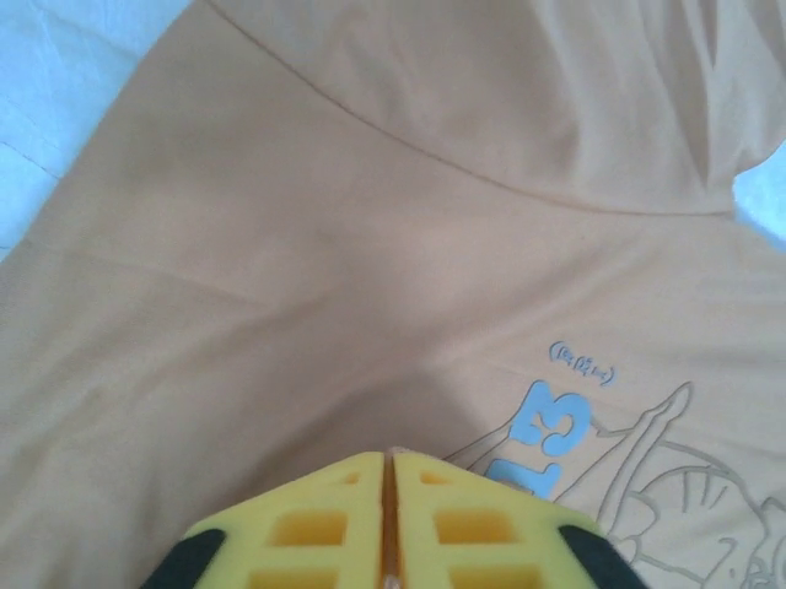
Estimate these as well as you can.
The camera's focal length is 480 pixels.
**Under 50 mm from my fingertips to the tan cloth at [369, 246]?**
no

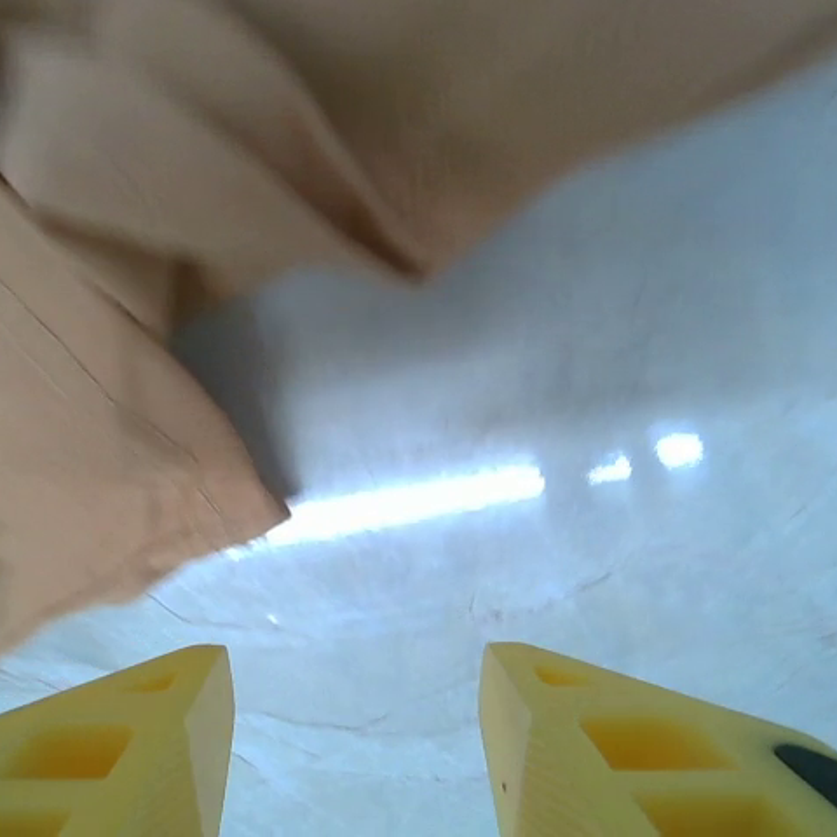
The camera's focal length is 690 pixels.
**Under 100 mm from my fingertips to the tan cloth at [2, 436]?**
yes

